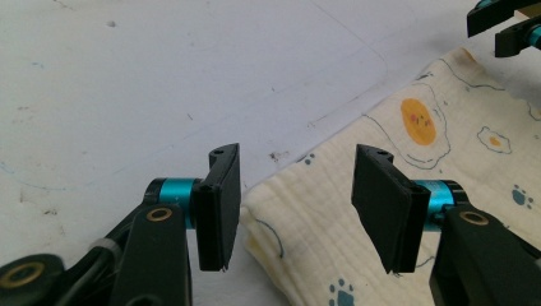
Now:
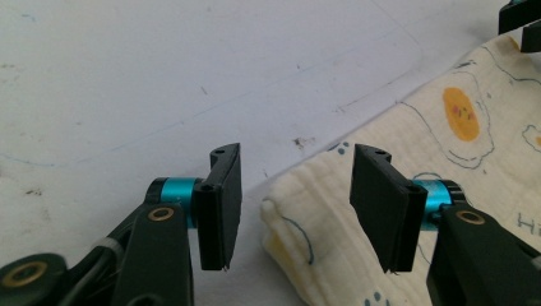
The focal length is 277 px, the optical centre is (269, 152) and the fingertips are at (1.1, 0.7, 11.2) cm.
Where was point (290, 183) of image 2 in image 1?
[262, 191]
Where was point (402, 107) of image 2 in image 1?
[364, 119]
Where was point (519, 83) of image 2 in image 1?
[475, 89]
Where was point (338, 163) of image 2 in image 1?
[305, 172]
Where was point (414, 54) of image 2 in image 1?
[379, 69]
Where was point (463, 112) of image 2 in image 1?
[421, 120]
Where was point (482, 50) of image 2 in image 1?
[440, 62]
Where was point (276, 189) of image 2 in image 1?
[250, 197]
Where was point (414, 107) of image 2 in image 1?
[373, 119]
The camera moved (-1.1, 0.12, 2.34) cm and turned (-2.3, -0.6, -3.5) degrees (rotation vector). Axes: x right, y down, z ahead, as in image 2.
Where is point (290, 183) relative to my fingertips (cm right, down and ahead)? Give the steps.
In image 1: (262, 191)
Lens distortion: small
Without the rotation = (262, 191) rotated by (2.3, 0.6, 3.5) degrees = (263, 179)
Disparity in x = 263 - 290 = -27 px
Pixels from centre = 263 - 269 = -6 px
Depth = (focal length * move right - pixels from centre * move ahead) / disparity = (277 * (-1.1) - (-6) * 2.34) / (-27) = (-304.7 - (-14.04)) / (-27) = -290.66 / (-27) = 10.8 cm
Right of the camera = (x - centre x) * depth / focal length = (290 - 269) * 10.8 / 277 = 0.8 cm
Down from the camera = (y - centre y) * depth / focal length = (183 - 152) * 10.8 / 277 = 1.2 cm
From the fingertips = (right, down, depth) - fingertips = (0.8, 1.2, 10.8) - (1.1, 0.7, 11.2) = (-0.3, 0.5, -0.4) cm
Between the fingers? yes
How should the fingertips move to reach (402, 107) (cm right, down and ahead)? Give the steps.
In image 1: (364, 119)
Lens distortion: small
Without the rotation = (364, 119) rotated by (2.3, 0.6, 3.5) degrees = (370, 114)
Disparity in x = 370 - 402 = -32 px
Pixels from centre = 370 - 269 = 101 px
Depth = (focal length * move right - pixels from centre * move ahead) / disparity = (277 * (-1.1) - 101 * 2.34) / (-32) = (-304.7 - 236.34) / (-32) = -541.04 / (-32) = 16.9 cm
Right of the camera = (x - centre x) * depth / focal length = (402 - 269) * 16.9 / 277 = 8.1 cm
Down from the camera = (y - centre y) * depth / focal length = (107 - 152) * 16.9 / 277 = -2.7 cm
From the fingertips = (right, down, depth) - fingertips = (8.1, -2.7, 16.9) - (1.1, 0.7, 11.2) = (7.0, -3.4, 5.7) cm
Between the fingers? no
